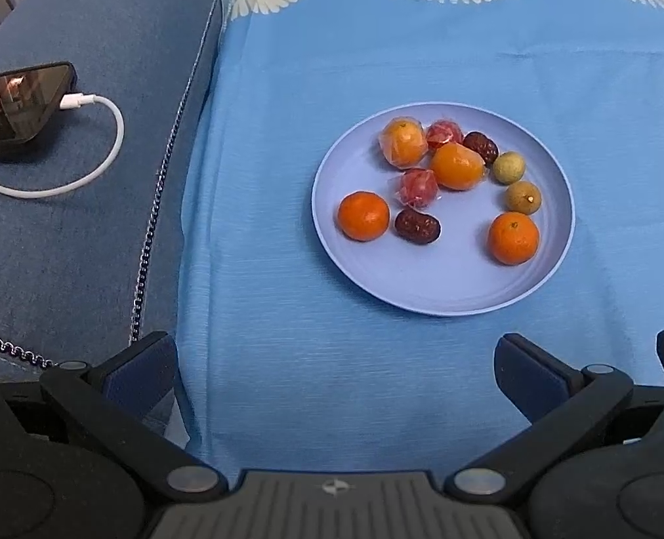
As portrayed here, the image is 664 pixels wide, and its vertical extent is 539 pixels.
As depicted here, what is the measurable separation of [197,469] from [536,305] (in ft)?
1.01

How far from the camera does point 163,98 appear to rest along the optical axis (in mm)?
379

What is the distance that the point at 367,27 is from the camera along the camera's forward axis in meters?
0.51

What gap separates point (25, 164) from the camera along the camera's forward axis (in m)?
0.25

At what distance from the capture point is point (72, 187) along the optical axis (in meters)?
0.23

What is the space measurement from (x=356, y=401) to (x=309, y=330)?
60 mm

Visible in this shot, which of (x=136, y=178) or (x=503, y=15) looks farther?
(x=503, y=15)

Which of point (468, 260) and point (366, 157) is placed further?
point (366, 157)

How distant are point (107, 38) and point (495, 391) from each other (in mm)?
388

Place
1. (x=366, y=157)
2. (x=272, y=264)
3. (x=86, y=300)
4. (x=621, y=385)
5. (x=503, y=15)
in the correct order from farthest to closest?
1. (x=503, y=15)
2. (x=366, y=157)
3. (x=272, y=264)
4. (x=86, y=300)
5. (x=621, y=385)

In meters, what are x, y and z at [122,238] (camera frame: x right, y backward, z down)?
(-0.140, -0.305, -0.018)

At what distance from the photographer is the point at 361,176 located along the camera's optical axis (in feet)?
1.28

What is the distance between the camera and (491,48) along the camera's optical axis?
46.5 centimetres

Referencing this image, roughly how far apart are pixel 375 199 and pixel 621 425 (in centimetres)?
28.4

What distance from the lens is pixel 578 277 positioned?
33.1 cm

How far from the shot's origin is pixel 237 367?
325mm

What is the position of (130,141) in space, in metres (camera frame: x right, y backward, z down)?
(-0.147, -0.325, -0.090)
